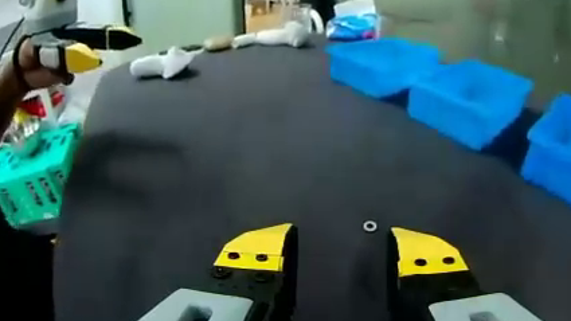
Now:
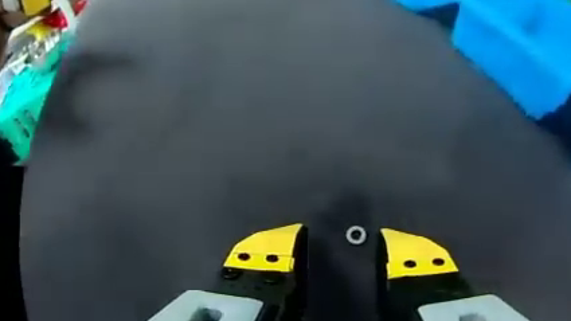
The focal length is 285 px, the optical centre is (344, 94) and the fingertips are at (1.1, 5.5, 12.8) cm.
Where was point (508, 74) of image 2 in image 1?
[453, 126]
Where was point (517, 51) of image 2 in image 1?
[458, 108]
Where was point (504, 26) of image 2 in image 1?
[447, 94]
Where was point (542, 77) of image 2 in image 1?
[478, 120]
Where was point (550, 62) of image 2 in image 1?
[483, 109]
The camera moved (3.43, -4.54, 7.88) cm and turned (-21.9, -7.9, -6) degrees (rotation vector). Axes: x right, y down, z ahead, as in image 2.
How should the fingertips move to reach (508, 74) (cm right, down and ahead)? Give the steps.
Same point in image 1: (453, 126)
Lens distortion: too large to triangulate
Depth by eye ≈ 19.7 cm
Right of the camera ≈ 12.9 cm
Down from the camera ≈ -1.6 cm
Offset = (right, down, depth) - fingertips = (12.9, -1.6, 19.7) - (1.1, 5.5, 12.8) = (11.8, -7.1, 6.9) cm
Between the fingers? no
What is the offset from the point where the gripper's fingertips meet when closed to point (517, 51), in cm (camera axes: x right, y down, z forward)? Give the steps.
Same point in image 1: (458, 108)
Lens distortion: too large to triangulate
Depth by eye ≈ 17.9 cm
Right of the camera ≈ 12.7 cm
Down from the camera ≈ -3.1 cm
Offset = (right, down, depth) - fingertips = (12.7, -3.1, 17.9) - (1.1, 5.5, 12.8) = (11.6, -8.6, 5.1) cm
Between the fingers? no
